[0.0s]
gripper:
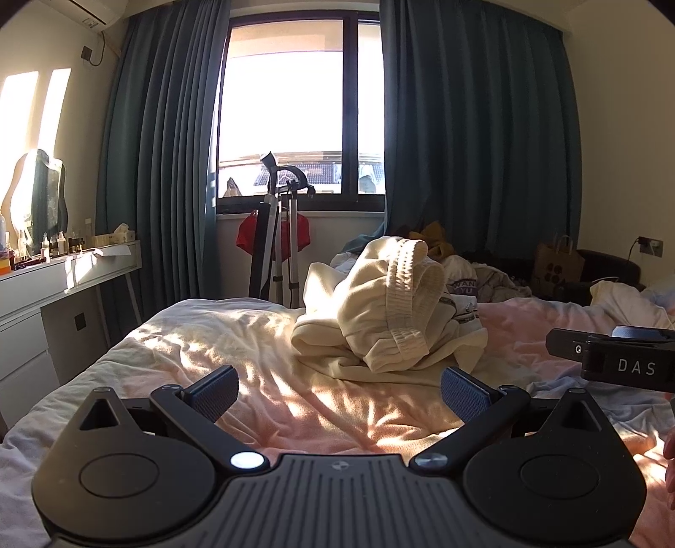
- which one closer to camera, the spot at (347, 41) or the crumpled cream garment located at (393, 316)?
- the crumpled cream garment located at (393, 316)
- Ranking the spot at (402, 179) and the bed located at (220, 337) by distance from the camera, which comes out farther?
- the spot at (402, 179)
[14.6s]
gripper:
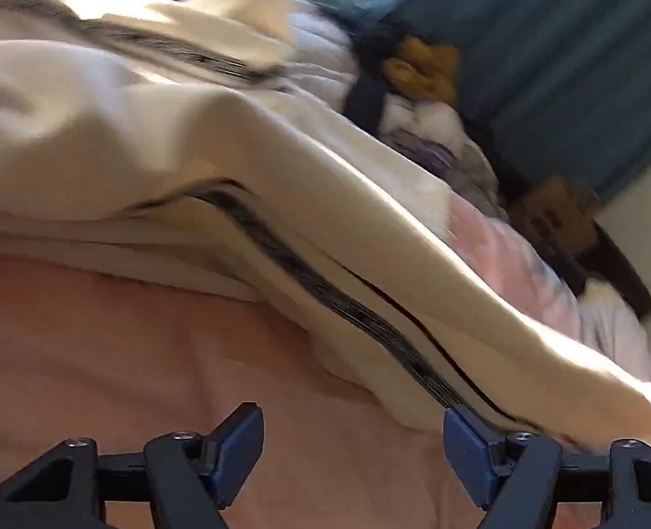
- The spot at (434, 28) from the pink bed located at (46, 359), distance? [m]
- 1.6 meters
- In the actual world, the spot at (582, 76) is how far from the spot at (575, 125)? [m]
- 0.2 meters
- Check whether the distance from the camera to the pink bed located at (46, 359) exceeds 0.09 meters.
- yes
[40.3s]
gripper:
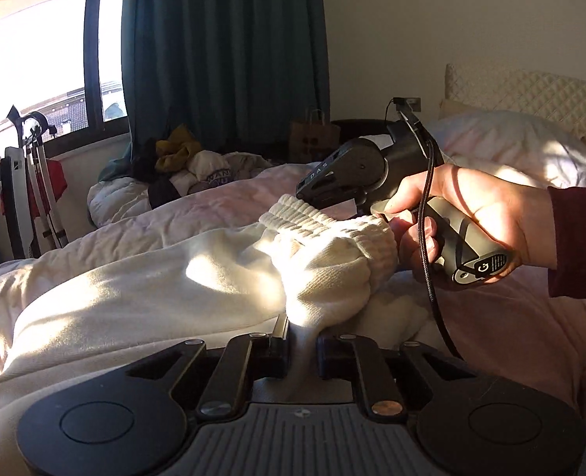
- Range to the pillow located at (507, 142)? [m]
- 0.6 meters
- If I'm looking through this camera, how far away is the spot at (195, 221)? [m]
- 0.5 meters
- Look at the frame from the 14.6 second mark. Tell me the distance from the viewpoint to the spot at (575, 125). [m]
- 1.7 meters
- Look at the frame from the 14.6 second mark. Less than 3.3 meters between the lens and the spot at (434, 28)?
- yes
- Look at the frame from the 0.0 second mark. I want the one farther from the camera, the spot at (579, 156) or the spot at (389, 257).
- the spot at (579, 156)
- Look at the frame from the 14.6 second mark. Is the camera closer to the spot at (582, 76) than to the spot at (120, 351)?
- no
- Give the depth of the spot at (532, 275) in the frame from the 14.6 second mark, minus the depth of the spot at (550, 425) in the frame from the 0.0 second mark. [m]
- 0.6 meters
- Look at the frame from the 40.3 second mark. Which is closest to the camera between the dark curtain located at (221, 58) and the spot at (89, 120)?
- the spot at (89, 120)
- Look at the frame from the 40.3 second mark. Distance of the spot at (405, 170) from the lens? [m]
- 0.2 meters
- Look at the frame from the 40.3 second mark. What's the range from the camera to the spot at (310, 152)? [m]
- 1.7 meters
